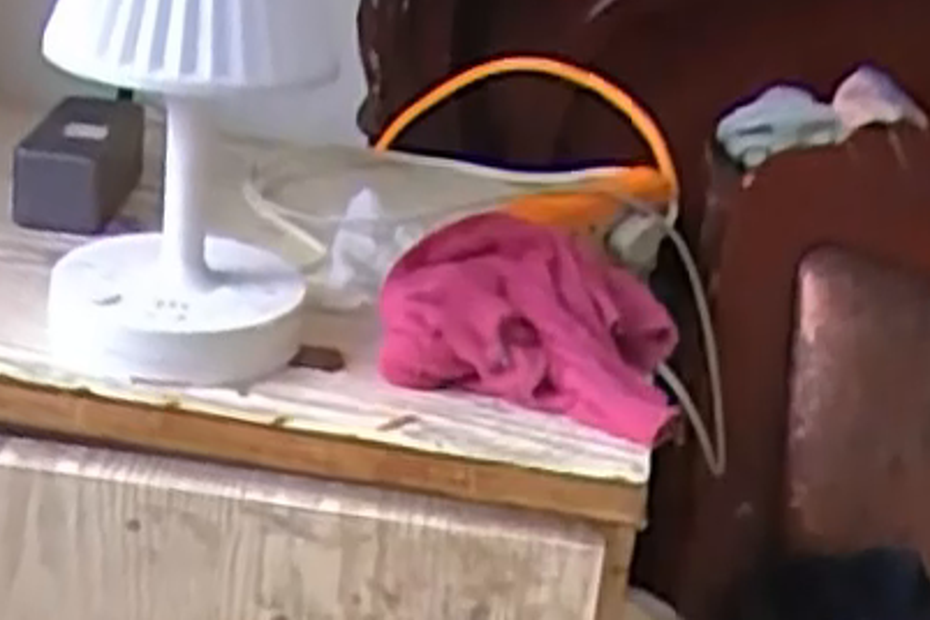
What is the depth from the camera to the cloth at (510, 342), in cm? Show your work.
Opposite edges: (383, 283), (671, 354)
Physical size across the line of sight ≈ 15.1 cm
Apparent size = √((671 − 383)² + (354 − 283)²) = 297 px
Focal length ≈ 1420 px
Distance = focal length × physical size / apparent size = 1420 × 15.1 / 297 = 72.2 cm
